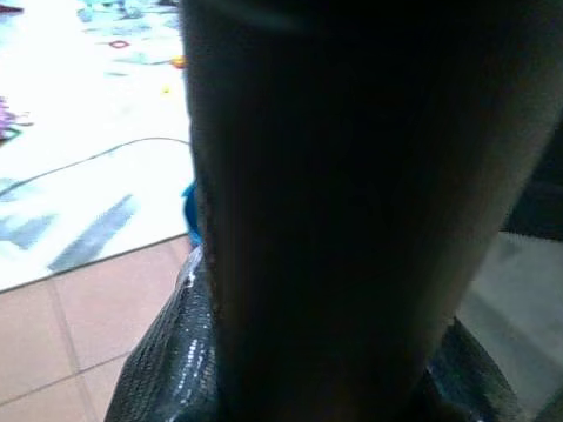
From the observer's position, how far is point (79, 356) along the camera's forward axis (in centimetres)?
93.4

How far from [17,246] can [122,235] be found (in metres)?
0.26

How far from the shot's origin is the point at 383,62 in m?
0.05

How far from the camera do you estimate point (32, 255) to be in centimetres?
112.1

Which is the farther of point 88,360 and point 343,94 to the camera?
point 88,360

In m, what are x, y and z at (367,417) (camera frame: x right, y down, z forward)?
(0.011, 0.026, 0.061)

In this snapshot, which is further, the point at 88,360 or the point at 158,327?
the point at 88,360

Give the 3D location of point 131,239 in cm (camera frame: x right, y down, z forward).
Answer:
(-38.1, 7.0, 118.5)

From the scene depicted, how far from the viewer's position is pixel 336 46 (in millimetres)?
51

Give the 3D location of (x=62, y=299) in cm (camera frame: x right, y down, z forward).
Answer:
(-48.8, 19.6, 103.2)

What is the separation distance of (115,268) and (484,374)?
113.4 centimetres

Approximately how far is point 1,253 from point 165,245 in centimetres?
39.4

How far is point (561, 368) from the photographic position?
0.98m

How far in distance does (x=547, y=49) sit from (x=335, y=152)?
0.03m

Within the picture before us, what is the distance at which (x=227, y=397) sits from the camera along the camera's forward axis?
0.06 meters

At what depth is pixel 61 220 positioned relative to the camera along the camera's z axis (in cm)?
121.7

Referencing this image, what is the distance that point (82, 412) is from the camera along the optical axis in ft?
2.82

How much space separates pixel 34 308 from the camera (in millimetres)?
1008

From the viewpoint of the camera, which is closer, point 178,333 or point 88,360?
point 178,333
